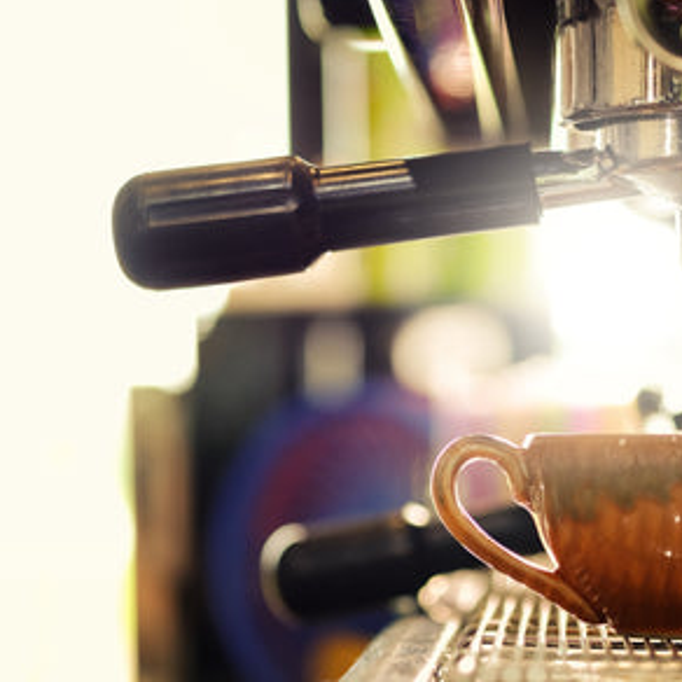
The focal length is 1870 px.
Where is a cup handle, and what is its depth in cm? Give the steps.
Pixel: (479, 536)
Edges: (447, 447), (589, 622)
Size in the image = √((589 - 447)² + (622 - 447)²) = 225 px
Actual size ≈ 6.3 cm
Depth = focal length × actual size / size in the image = 1870 × 6.3 / 225 = 52.4 cm
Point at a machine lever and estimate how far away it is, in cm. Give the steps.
Pixel: (309, 211)
Edges: (117, 234), (533, 183)
Size in the image = √((533 - 117)² + (234 - 183)²) = 419 px
Actual size ≈ 11.1 cm
Depth = focal length × actual size / size in the image = 1870 × 11.1 / 419 = 49.5 cm
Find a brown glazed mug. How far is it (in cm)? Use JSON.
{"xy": [662, 522], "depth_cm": 49.1}
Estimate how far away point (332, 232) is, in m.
0.51
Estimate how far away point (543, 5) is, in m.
0.53
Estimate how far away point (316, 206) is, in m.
0.50
